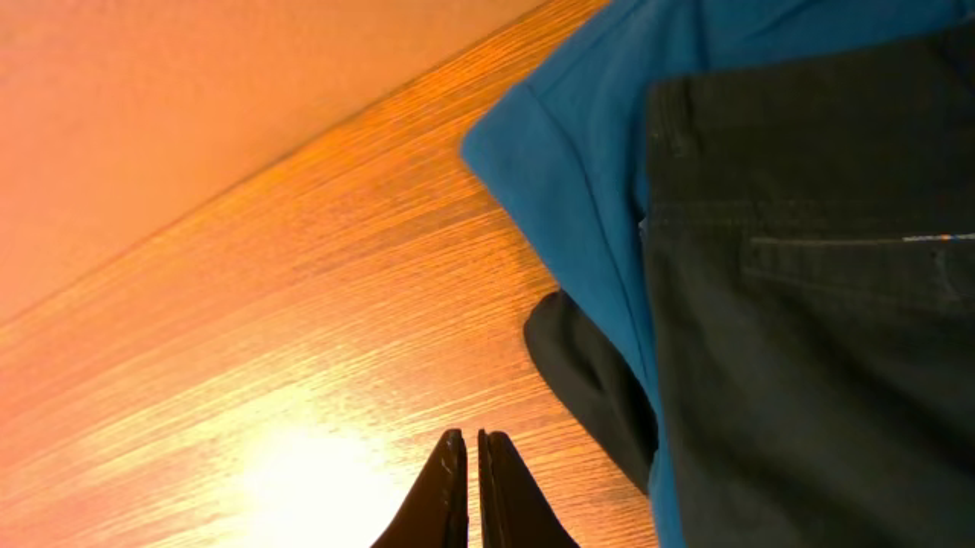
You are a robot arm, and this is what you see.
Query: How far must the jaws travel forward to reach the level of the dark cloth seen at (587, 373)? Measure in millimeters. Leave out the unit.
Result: 119
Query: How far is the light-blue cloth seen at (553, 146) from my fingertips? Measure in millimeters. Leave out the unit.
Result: 198
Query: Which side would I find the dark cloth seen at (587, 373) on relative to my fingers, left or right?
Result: right
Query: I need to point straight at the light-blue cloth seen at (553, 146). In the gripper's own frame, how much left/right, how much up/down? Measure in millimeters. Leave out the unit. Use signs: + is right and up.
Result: (36, 23)
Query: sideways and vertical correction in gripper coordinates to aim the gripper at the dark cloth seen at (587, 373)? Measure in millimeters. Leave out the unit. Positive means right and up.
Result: (48, -68)
